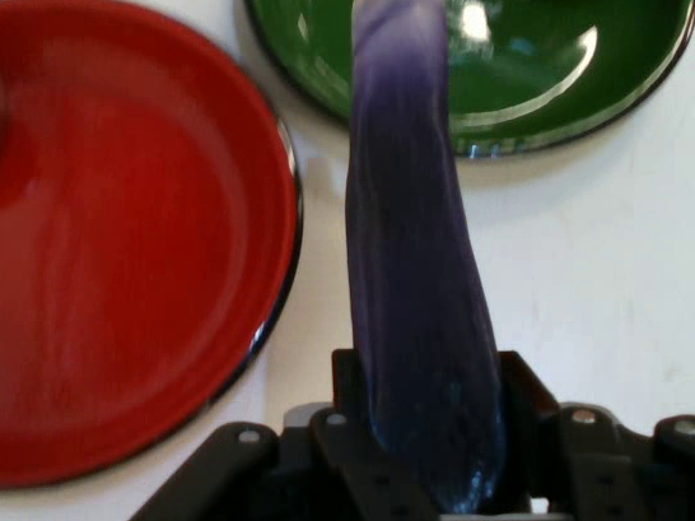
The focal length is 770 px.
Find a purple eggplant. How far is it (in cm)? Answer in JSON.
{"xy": [421, 322], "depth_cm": 16.3}
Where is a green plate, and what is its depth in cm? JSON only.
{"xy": [551, 61], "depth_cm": 40.0}
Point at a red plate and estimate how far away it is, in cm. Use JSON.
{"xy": [82, 285], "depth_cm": 36.5}
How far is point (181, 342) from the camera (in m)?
0.351
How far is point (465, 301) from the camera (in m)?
0.163
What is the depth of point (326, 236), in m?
0.371
